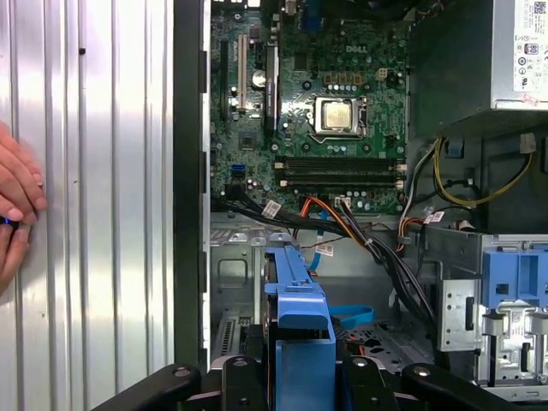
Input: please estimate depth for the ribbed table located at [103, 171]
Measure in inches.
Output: Somewhere near 16.6 in.
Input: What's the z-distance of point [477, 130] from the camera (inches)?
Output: 14.6 in.
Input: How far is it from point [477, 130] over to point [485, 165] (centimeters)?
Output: ~8.8 cm
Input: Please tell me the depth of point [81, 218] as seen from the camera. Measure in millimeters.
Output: About 420 mm from the camera.
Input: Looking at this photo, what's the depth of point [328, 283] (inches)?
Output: Roughly 17.5 in.
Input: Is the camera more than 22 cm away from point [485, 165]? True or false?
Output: True
